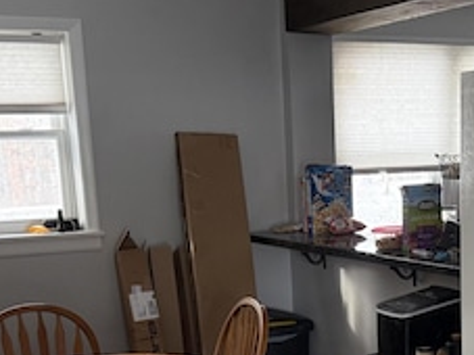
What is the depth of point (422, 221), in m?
3.51
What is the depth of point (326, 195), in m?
4.36
